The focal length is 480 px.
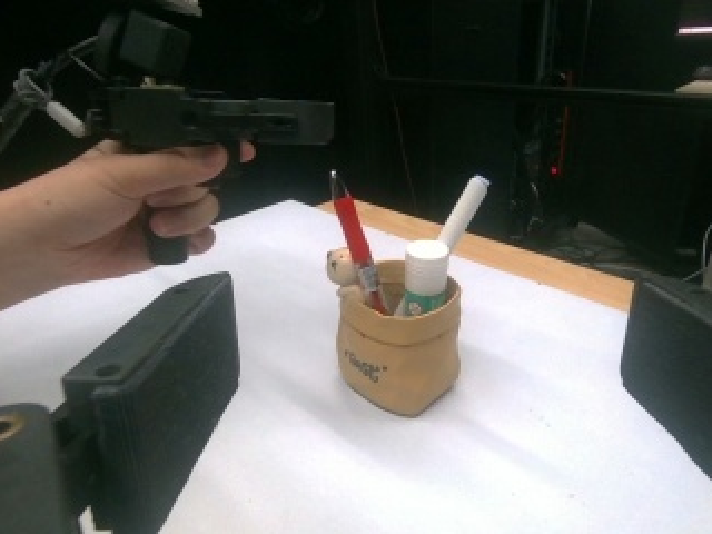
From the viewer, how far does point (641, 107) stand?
999mm

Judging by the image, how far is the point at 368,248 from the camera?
28.6 cm

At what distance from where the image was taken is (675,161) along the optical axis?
1.53 metres

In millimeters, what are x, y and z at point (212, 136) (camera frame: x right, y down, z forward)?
(-79, -72, 270)

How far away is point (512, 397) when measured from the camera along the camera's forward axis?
32.0cm

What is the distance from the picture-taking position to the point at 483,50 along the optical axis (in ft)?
4.49

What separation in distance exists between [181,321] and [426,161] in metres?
1.52

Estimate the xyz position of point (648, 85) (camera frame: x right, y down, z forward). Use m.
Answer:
(1.046, -0.649, 1.668)

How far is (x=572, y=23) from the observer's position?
185.3 cm

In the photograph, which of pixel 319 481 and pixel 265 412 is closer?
pixel 319 481

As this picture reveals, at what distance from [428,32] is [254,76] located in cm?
49.2

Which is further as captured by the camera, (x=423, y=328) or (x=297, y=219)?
(x=297, y=219)

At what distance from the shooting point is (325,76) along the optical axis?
148.4 cm

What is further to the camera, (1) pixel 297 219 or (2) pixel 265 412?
(1) pixel 297 219

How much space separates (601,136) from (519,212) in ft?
1.37

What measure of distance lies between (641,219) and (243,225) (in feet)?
5.29

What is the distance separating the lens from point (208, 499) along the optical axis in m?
0.26

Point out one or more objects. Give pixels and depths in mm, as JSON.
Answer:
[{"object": "white marker", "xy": [463, 212], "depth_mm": 299}, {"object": "red pen", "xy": [352, 236], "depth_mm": 282}, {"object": "white worktop", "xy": [530, 446], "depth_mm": 281}, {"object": "tan pen pouch", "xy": [397, 348], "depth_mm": 286}, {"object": "white-capped glue stick", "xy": [423, 277], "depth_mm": 287}]
